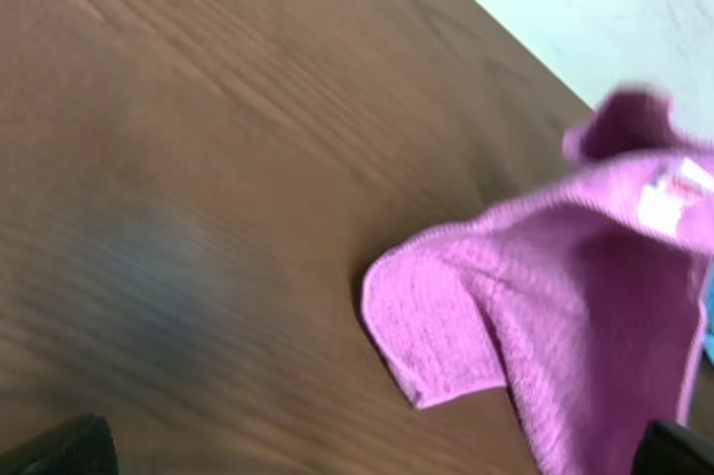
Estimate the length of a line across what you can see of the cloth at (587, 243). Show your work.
Real span ≈ 19.2 cm
Edge pixels: (508, 386), (666, 103)
Span in the image = √((666 − 508)² + (386 − 103)²) = 324 px
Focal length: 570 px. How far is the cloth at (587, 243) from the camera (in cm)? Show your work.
Distance from the camera = focal length × real span / span in the image = 570 × 19.2 / 324 = 33.8 cm
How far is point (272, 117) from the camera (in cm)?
33.6
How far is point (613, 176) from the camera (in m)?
0.25
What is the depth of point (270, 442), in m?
0.25
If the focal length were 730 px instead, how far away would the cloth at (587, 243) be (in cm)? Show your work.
Distance from the camera = focal length × real span / span in the image = 730 × 19.2 / 324 = 43.3 cm
